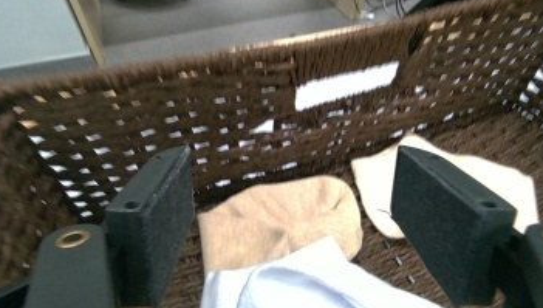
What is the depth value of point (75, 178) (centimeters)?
18.4 cm

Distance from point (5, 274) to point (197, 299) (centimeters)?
10.4 cm

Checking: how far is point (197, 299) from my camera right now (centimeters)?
19.6 cm

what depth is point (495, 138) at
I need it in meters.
0.286 m

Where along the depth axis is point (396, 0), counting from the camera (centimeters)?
160.9 cm

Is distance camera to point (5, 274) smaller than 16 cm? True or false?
True

